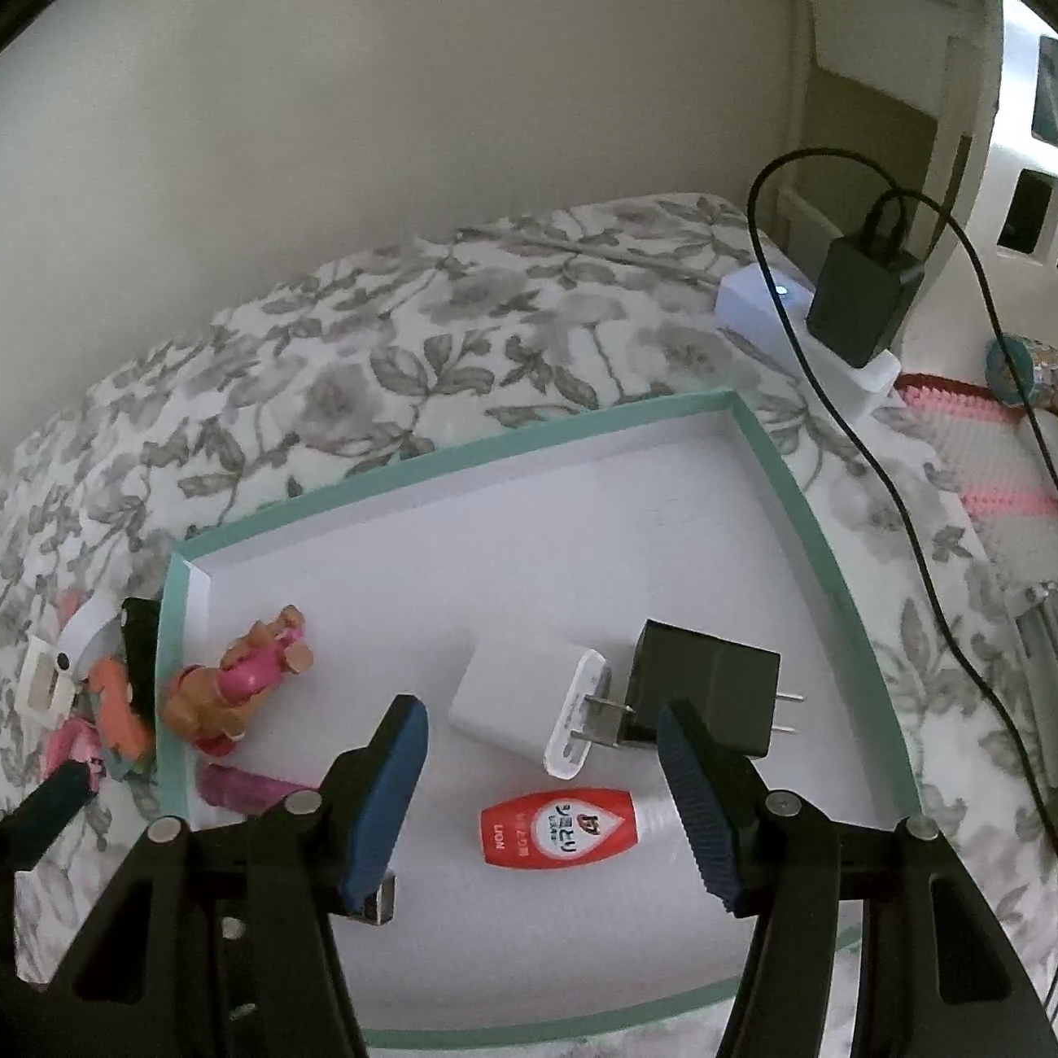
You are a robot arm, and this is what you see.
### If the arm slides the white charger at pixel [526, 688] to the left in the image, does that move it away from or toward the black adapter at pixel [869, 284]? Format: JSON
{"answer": "away from"}

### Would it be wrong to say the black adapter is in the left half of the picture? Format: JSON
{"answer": "yes"}

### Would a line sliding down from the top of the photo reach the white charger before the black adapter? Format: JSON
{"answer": "no"}

